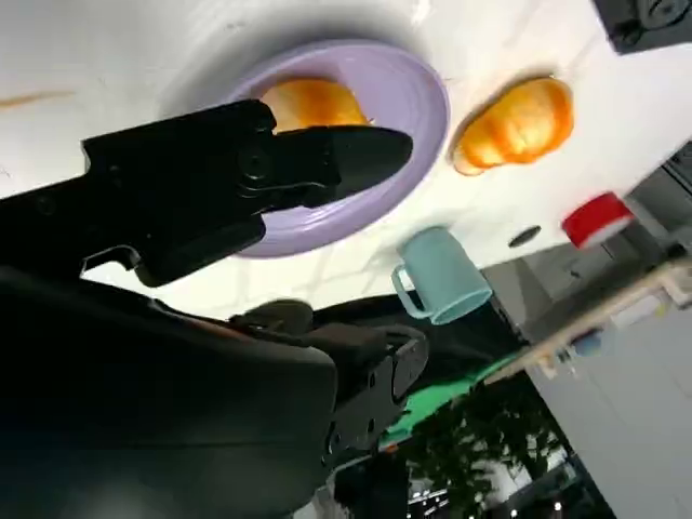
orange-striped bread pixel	[314, 104]
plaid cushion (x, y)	not found
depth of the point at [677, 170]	146.8 centimetres
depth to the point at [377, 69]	25.3 centimetres
